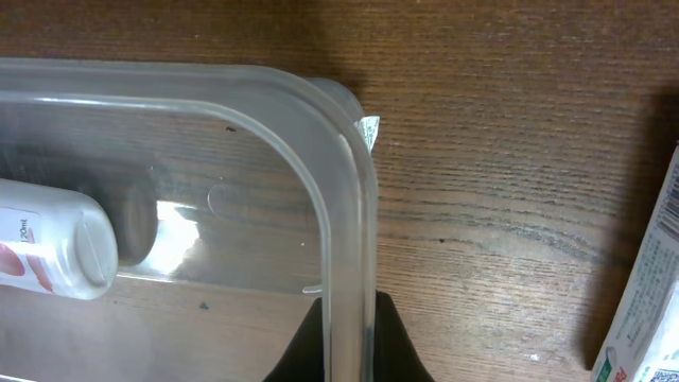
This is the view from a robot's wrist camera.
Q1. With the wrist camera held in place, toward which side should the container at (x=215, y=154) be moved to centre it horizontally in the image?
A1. right

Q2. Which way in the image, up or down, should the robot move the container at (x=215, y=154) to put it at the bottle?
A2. down

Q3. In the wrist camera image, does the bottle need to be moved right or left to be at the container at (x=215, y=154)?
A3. right

